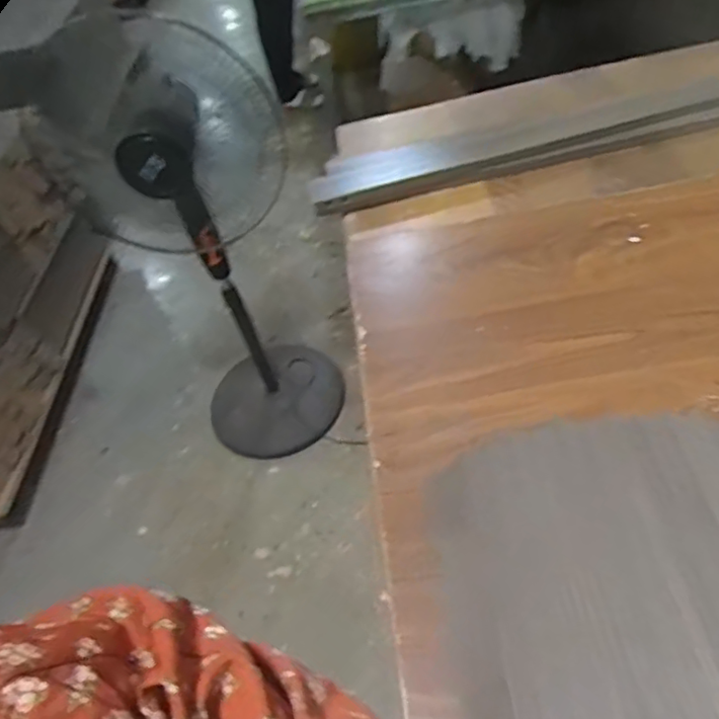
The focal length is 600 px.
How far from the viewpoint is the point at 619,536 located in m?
0.384

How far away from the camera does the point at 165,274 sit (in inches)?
84.84

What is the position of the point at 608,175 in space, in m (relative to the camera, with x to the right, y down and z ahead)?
(0.301, -0.222, 0.718)

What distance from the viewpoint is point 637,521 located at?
0.387m

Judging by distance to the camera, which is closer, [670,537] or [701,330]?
[670,537]

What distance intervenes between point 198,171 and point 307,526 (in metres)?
0.824

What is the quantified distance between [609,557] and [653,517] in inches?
1.61

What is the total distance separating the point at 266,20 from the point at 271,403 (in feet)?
5.951

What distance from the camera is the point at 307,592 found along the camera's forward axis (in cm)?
135.5

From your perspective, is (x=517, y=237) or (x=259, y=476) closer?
(x=517, y=237)

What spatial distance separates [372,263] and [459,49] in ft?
5.625

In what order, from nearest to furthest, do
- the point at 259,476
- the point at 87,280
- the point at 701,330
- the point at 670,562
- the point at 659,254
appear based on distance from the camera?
1. the point at 670,562
2. the point at 701,330
3. the point at 659,254
4. the point at 259,476
5. the point at 87,280

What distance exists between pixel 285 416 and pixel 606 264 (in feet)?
3.596

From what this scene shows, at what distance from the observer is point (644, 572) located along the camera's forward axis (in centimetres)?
36.8

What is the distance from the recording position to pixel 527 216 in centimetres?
68.7

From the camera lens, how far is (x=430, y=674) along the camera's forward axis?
37.9cm

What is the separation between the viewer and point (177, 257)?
2.120 m

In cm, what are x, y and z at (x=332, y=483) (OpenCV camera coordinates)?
(-6.6, 30.5, 146.4)

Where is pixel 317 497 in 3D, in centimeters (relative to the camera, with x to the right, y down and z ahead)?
(-10.2, 33.5, 144.3)

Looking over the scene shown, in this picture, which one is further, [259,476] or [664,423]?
[259,476]

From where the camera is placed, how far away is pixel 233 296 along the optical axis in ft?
4.468

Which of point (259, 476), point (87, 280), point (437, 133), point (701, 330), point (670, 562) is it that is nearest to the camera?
point (670, 562)

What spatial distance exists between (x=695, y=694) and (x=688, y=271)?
39.9cm
